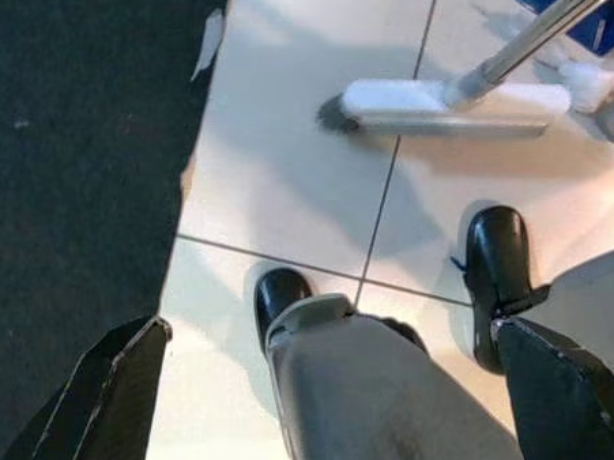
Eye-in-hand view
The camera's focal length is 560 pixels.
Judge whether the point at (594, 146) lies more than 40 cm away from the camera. Yes
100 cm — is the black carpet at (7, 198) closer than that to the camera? Yes
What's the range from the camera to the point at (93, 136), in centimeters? The camera is 61.2 cm from the point at (93, 136).
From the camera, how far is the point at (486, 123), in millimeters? About 620 mm from the camera.
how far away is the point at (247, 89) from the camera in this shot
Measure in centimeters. I'd estimate 62.1 cm.
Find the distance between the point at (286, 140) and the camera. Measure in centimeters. Maybe 62.5 cm.
